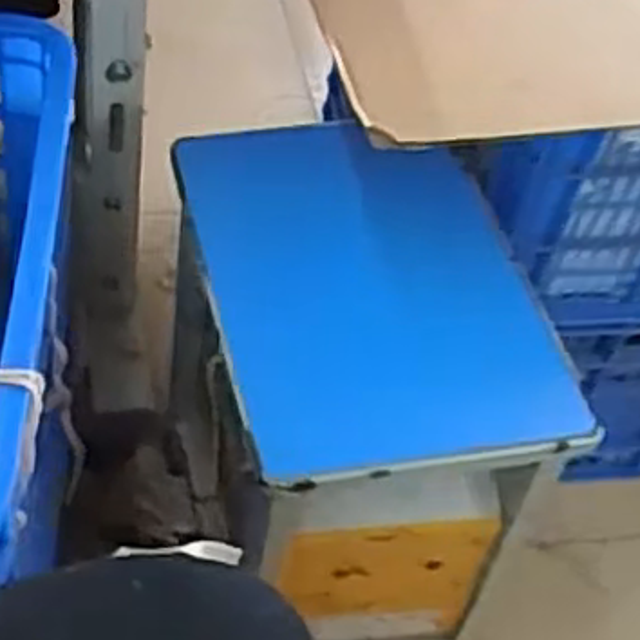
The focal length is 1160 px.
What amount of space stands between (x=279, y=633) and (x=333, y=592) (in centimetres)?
47.2

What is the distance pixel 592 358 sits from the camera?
1.136m

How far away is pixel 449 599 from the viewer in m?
0.987

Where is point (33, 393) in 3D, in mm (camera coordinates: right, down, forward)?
(-149, 38, 597)

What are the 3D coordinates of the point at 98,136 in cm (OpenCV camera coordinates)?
(-19.6, -16.2, 100.1)

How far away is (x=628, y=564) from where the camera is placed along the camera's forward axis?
1264 millimetres

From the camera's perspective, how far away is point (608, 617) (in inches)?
48.29

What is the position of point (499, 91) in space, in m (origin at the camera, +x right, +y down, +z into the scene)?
(0.120, -0.154, 0.779)

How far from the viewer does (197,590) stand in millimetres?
478

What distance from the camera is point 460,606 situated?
100.4cm

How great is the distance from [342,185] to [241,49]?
835mm

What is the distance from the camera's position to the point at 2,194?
891mm

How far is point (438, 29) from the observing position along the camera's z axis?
2.664ft

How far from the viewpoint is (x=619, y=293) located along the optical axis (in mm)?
1067
